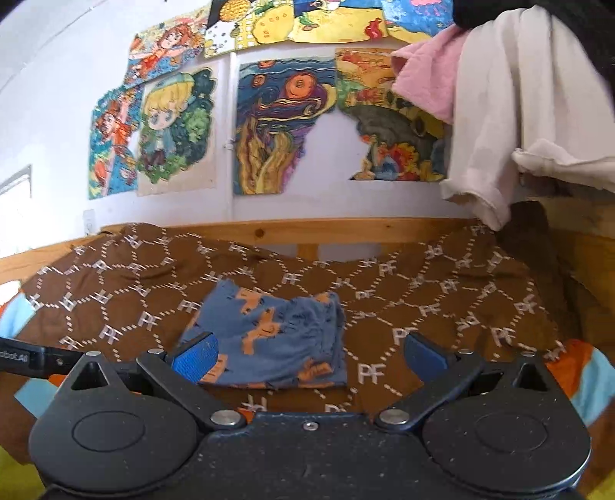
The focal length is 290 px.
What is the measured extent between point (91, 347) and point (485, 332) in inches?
22.36

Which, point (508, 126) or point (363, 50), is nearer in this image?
point (508, 126)

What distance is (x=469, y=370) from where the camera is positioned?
0.073 metres

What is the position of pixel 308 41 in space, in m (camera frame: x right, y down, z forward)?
(-0.009, -0.605, 0.604)

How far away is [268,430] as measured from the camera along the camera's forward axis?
0.171ft

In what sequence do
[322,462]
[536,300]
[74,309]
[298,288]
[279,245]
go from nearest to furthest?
[322,462]
[536,300]
[74,309]
[298,288]
[279,245]

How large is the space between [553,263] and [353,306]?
38.3 cm

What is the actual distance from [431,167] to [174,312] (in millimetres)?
661

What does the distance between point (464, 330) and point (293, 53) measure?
29.95 inches

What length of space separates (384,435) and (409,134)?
732 mm

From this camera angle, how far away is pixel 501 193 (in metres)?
0.347

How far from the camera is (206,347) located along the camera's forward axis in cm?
11.6

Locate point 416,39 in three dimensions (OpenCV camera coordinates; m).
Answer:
(0.282, -0.613, 0.558)

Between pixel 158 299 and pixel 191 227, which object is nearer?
pixel 158 299

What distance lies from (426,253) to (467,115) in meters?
0.275

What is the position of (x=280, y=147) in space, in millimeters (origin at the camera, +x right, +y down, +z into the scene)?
(-79, -296, 679)

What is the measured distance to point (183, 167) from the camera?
27.95 inches

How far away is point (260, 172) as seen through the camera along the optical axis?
2.283 feet

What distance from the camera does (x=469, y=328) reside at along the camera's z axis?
1.115ft

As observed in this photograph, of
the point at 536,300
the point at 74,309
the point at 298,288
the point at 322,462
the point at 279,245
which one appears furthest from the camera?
the point at 279,245

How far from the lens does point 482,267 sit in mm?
416

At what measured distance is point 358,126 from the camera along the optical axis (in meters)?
0.650

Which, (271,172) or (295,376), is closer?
(295,376)
